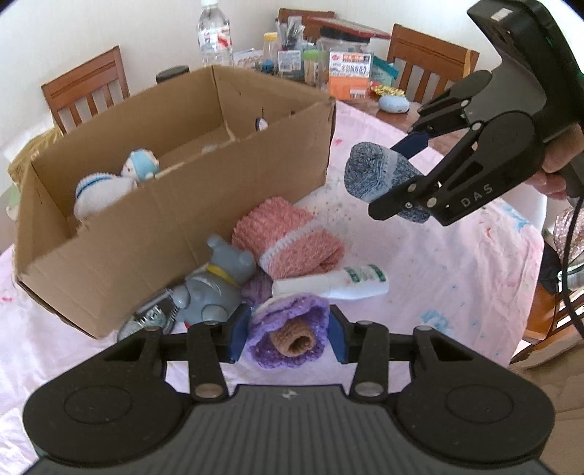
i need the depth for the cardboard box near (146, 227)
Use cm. 16.1
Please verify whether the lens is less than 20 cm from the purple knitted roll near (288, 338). Yes.
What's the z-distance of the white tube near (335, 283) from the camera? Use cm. 18.7
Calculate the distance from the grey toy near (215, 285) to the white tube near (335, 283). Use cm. 8.3
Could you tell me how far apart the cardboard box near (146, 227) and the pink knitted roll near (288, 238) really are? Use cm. 10.5
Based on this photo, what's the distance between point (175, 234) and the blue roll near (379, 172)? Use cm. 15.7
